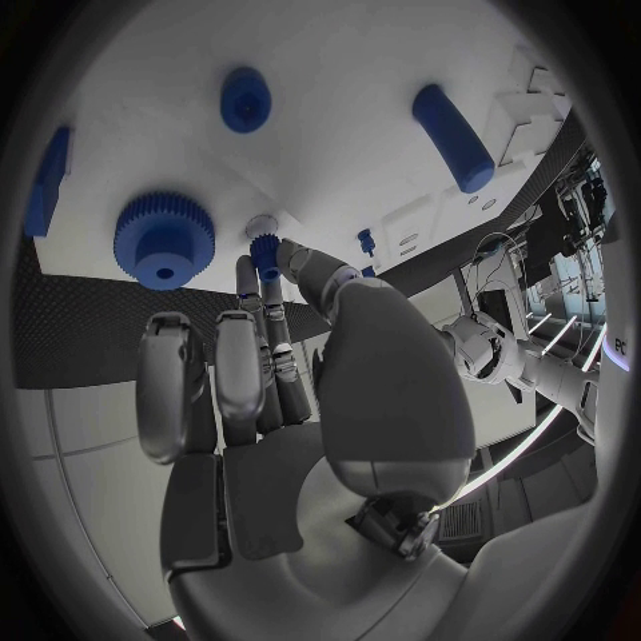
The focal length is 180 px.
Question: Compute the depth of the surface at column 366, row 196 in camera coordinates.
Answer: around 121 mm

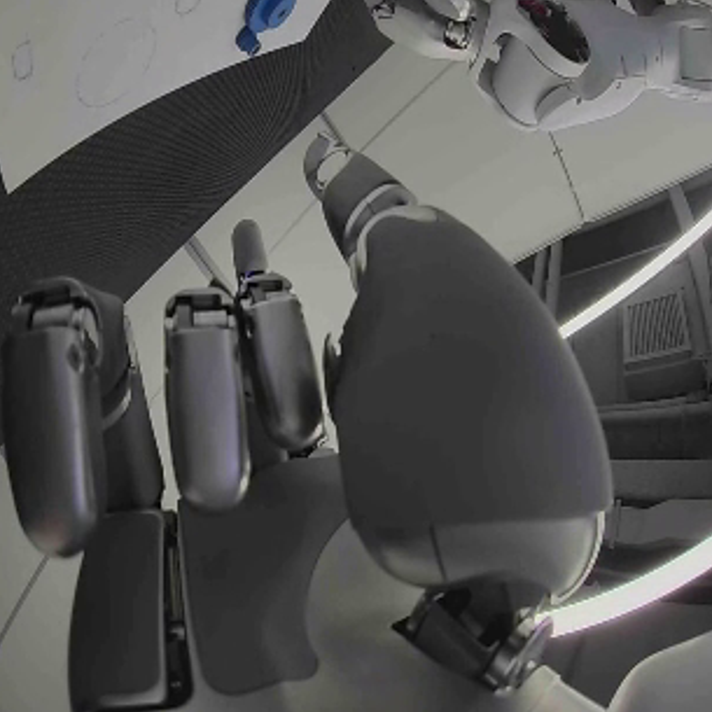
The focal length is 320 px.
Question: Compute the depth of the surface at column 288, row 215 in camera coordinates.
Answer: around 1454 mm

